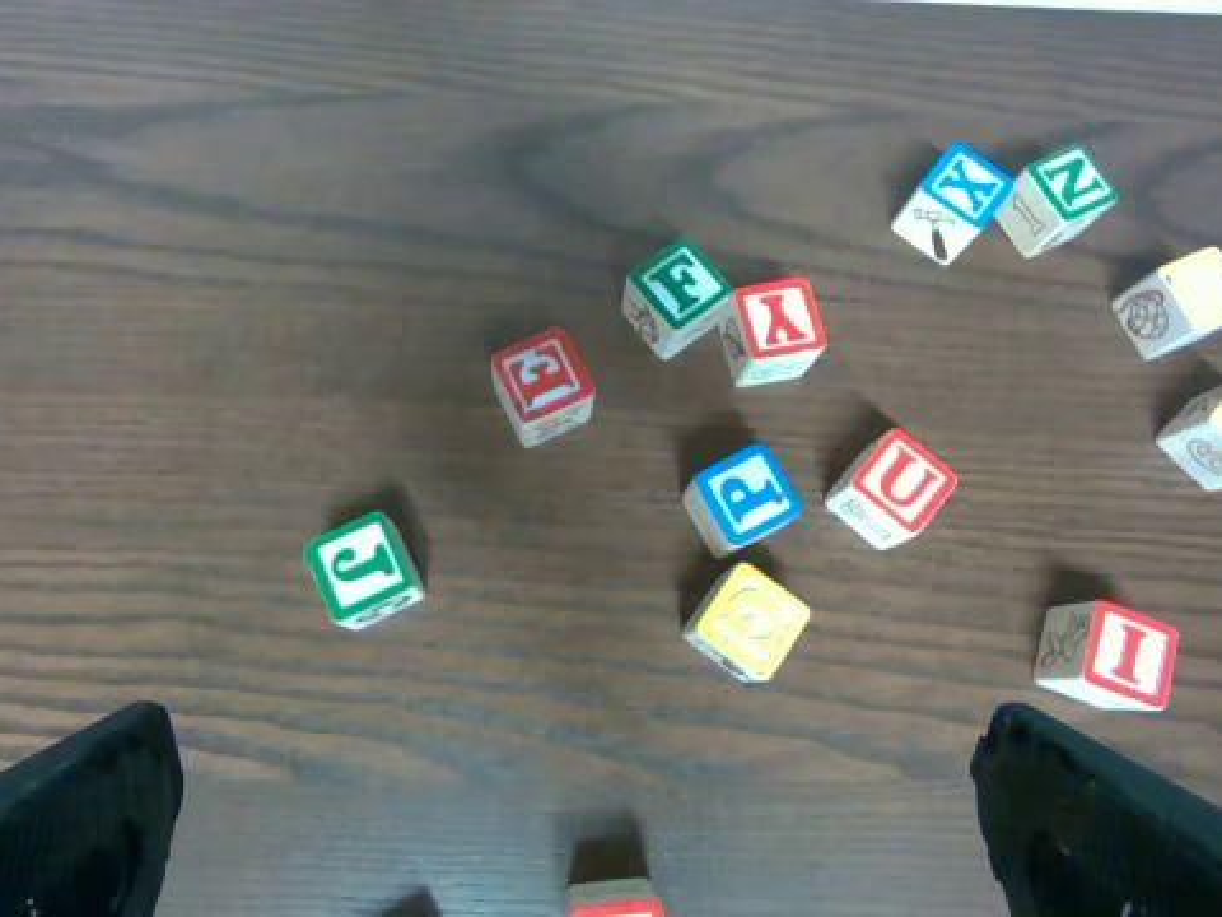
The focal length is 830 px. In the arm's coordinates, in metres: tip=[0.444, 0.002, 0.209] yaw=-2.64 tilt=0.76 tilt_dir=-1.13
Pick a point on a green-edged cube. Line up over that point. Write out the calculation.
Green-edged cube: at (370, 584)
Going straight down, the gripper lands at: (533, 729)
Gap right in the image: about -0.057 m
Gap up in the image: about 0.046 m
Image right, in the arm's axes = (cos(yaw), sin(yaw)) = (cos(-2.64), sin(-2.64)) = (-0.877, -0.481)
Image up, in the arm's axes = (-sin(yaw), cos(yaw)) = (0.481, -0.877)
Move = gap right * image right + gap up * image up = -0.057 * (-0.877, -0.481) + 0.046 * (0.481, -0.877) = (0.072, -0.013) m
Goal = tip + move = (0.444, 0.002) + (0.072, -0.013) = (0.516, -0.011) m
Distance to move = sqrt(0.072^2 + (-0.013)^2) = 0.073 m
Lined up already (within 0.02 m)? 0.073 >= 0.02, so no
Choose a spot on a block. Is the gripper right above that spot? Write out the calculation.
Block: at (1106, 661)
Going straight down, the gripper lands at: (533, 729)
Gap right in the image: about 0.197 m
Gap up in the image: about 0.023 m
Image right, in the arm's axes = (cos(yaw), sin(yaw)) = (cos(-2.64), sin(-2.64)) = (-0.877, -0.481)
Image up, in the arm's axes = (-sin(yaw), cos(yaw)) = (0.481, -0.877)
Move = gap right * image right + gap up * image up = 0.197 * (-0.877, -0.481) + 0.023 * (0.481, -0.877) = (-0.162, -0.115) m
Goal = tip + move = (0.444, 0.002) + (-0.162, -0.115) = (0.282, -0.113) m
Distance to move = sqrt((-0.162)^2 + (-0.115)^2) = 0.199 m
Lined up (within 0.02 m)? 0.199 >= 0.02, so no
